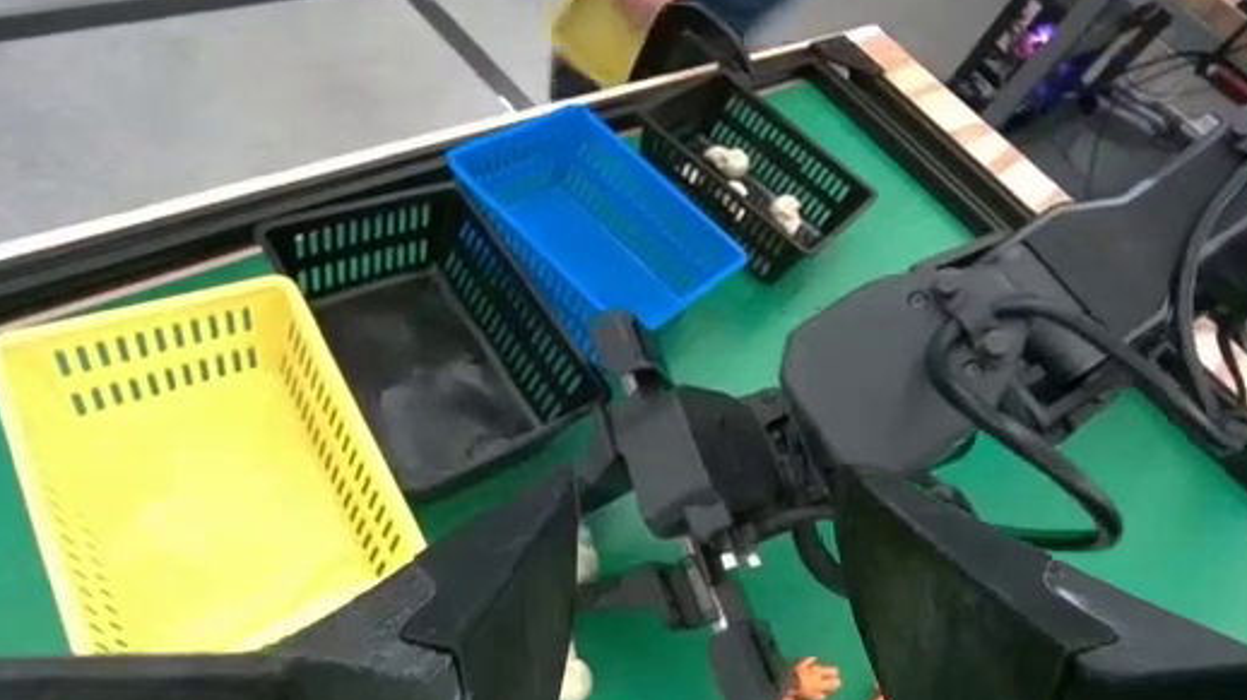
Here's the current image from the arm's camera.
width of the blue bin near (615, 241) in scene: 152 mm
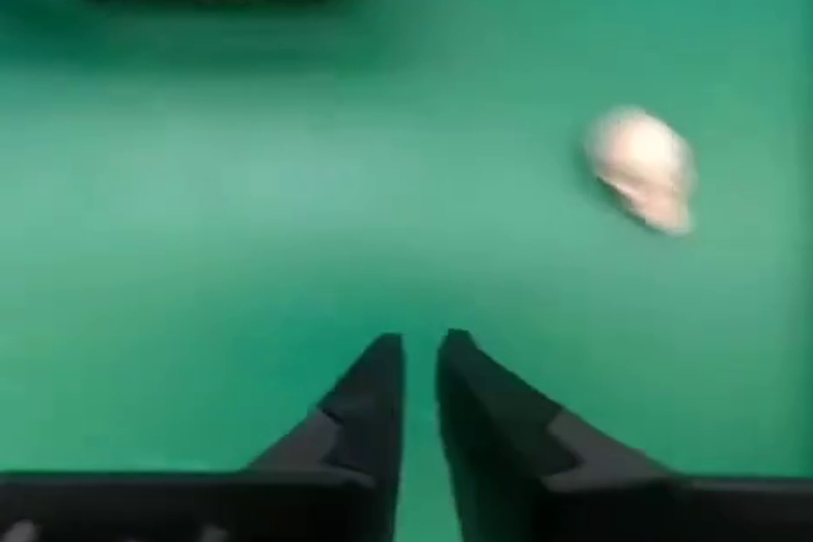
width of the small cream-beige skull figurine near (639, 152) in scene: 23 mm
